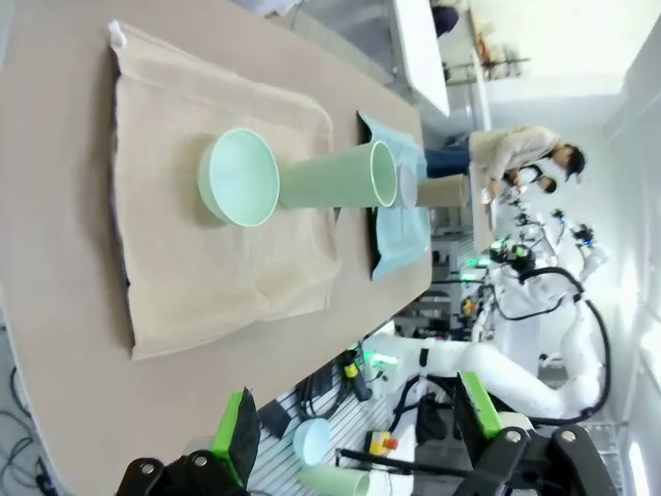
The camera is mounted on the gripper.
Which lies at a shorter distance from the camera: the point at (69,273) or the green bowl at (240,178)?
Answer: the point at (69,273)
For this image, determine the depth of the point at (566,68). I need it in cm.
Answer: 340.9 cm
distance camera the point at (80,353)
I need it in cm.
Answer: 30.8 cm
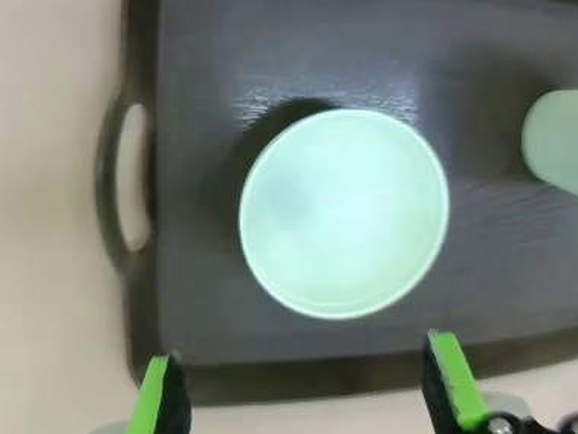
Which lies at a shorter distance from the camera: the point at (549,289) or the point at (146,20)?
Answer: the point at (146,20)
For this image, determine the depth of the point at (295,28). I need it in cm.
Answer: 31.5 cm
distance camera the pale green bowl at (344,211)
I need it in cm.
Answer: 32.6 cm
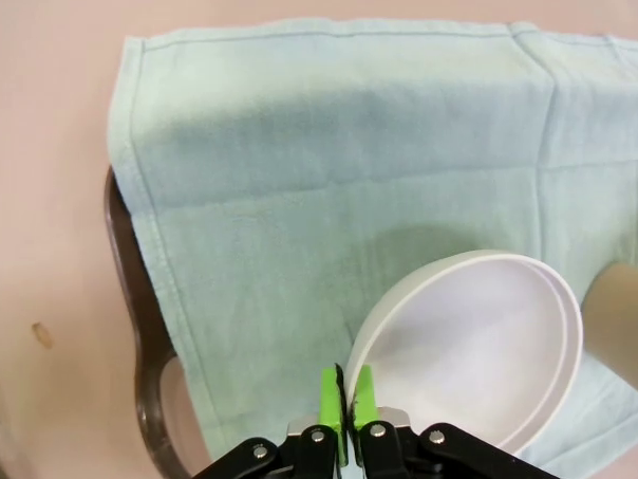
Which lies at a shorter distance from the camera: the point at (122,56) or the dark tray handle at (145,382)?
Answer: the point at (122,56)
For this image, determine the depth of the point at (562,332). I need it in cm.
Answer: 15.3 cm
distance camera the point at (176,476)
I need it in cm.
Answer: 17.7 cm
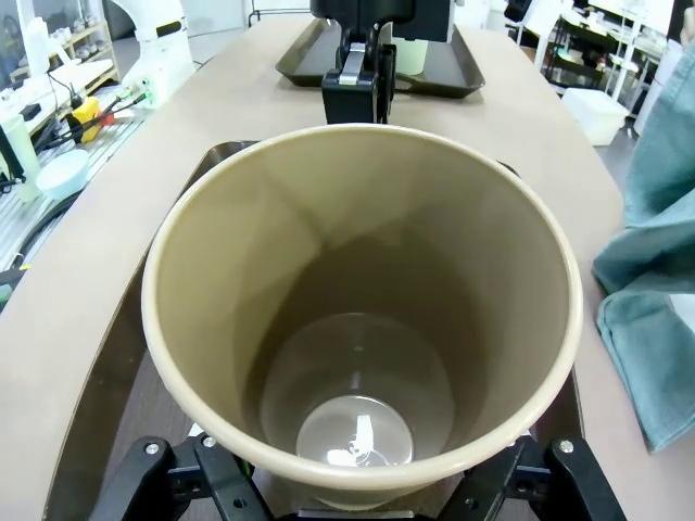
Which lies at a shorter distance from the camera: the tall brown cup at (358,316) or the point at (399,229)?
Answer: the point at (399,229)
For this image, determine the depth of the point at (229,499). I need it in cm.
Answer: 7.5 cm
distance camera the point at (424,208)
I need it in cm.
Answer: 12.4 cm
